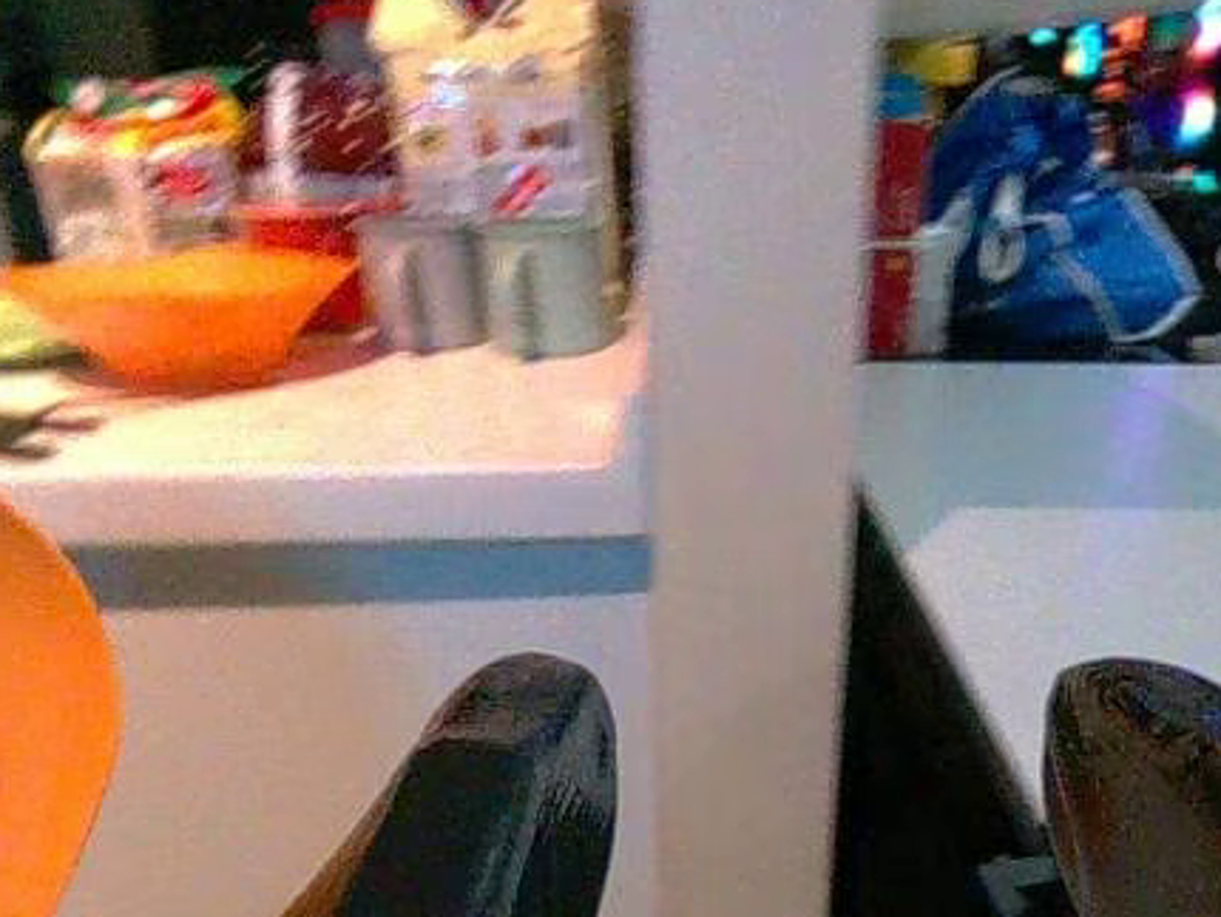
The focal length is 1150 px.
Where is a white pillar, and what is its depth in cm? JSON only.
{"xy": [748, 509], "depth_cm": 53.1}
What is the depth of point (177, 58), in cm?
95.6
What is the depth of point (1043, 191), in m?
1.122
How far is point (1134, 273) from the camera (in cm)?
114.5
